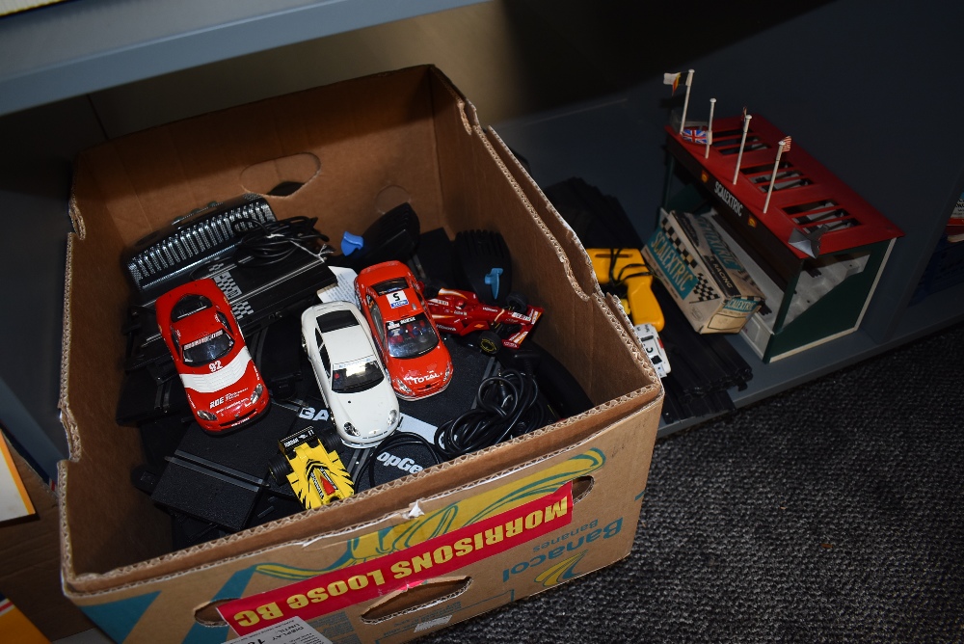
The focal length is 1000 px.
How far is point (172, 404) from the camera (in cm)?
84.5
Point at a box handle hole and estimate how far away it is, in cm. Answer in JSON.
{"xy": [416, 598], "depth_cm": 78.5}
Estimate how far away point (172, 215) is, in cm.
98.2
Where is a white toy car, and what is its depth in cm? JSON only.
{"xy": [350, 373], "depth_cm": 82.6}
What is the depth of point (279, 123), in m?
0.960
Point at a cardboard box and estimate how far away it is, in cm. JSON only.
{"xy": [702, 273], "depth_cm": 100.2}
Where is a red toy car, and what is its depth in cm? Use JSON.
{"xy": [210, 356], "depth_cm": 83.4}
